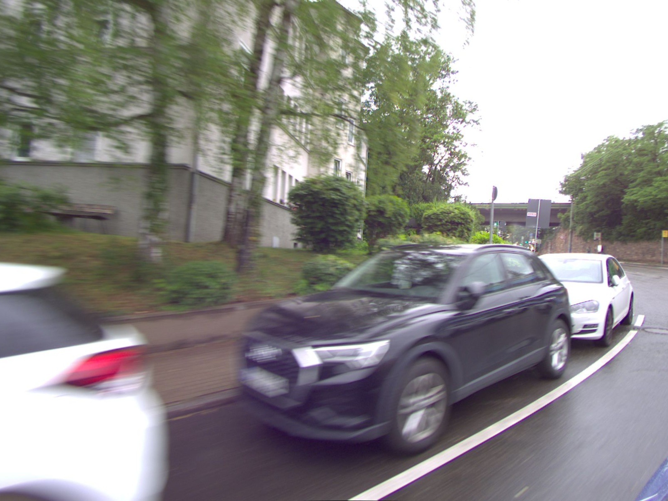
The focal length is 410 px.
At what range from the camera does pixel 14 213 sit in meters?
7.58

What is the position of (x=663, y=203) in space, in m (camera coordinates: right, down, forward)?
(32.80, -4.51, 39.73)

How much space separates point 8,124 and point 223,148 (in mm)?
2368

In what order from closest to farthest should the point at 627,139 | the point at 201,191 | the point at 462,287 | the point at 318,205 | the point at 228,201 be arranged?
the point at 462,287
the point at 228,201
the point at 318,205
the point at 201,191
the point at 627,139

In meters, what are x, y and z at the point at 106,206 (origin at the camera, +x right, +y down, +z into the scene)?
(-5.70, -1.08, 10.68)

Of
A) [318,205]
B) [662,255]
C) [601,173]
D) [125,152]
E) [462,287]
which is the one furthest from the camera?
[601,173]

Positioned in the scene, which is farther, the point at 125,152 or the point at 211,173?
the point at 211,173

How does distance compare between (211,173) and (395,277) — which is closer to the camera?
(395,277)

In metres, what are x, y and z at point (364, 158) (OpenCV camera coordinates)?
(0.56, -1.61, 7.50)

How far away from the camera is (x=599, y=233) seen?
174 feet

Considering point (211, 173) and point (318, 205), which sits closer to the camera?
point (318, 205)

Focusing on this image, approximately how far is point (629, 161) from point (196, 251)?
2101 inches

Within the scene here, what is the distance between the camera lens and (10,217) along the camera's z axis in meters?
7.55

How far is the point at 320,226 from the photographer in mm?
10392

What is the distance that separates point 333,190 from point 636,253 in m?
50.2

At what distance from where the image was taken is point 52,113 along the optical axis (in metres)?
4.82

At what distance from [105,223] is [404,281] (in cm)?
929

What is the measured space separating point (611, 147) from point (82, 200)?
168 ft

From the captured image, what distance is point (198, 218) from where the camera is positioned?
36.3 ft

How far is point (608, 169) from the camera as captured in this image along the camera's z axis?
46040 millimetres

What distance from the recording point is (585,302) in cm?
623

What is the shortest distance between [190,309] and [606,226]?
2450 inches

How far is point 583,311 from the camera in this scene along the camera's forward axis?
6146 mm
